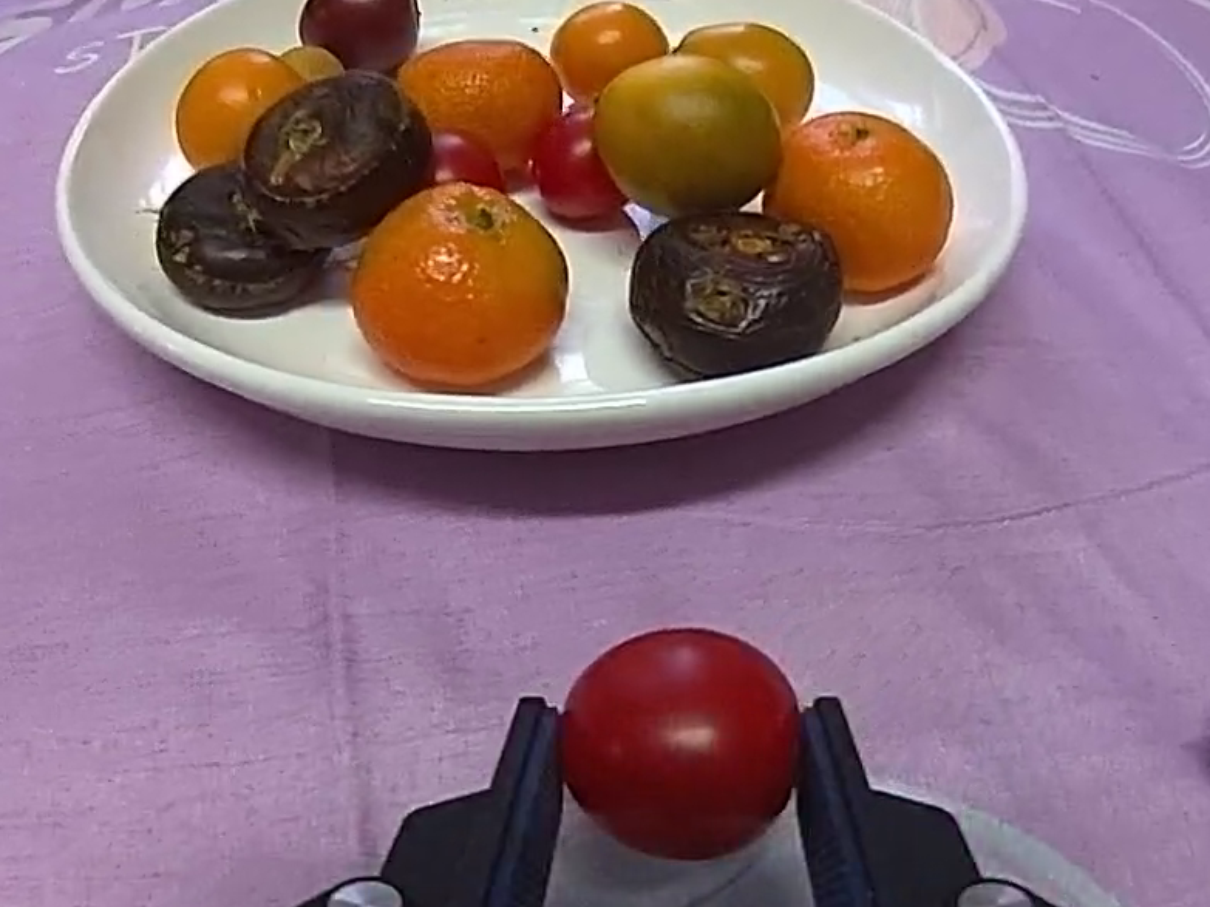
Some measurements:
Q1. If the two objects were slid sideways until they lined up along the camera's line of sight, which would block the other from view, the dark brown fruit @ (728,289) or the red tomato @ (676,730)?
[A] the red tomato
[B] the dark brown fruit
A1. A

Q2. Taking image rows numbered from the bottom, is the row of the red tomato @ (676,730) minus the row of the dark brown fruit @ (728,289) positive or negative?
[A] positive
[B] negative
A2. B

